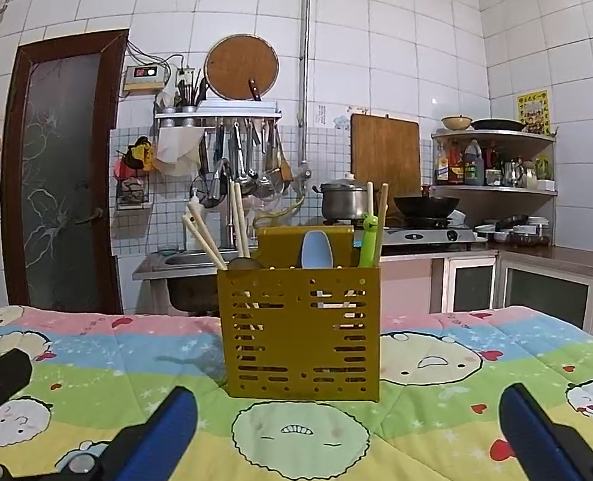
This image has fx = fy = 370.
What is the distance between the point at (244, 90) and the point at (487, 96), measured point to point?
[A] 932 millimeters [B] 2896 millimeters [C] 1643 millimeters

C

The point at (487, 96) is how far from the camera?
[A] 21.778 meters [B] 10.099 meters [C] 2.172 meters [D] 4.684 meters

C

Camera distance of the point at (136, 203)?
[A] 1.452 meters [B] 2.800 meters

A

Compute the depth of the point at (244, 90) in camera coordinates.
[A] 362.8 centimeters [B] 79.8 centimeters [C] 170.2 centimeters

C

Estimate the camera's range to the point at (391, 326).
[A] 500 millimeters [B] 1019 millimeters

A

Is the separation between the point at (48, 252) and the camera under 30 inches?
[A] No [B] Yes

A

